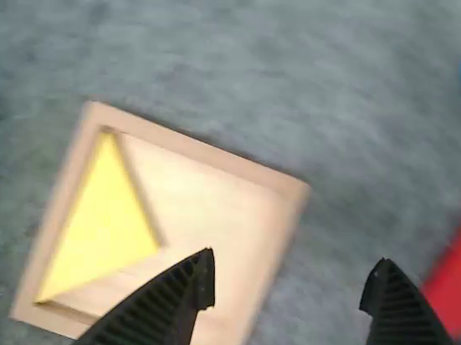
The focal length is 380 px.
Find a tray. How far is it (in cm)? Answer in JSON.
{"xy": [290, 193], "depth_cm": 20.3}
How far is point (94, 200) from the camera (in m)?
0.197
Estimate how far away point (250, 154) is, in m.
0.208
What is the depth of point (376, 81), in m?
0.209
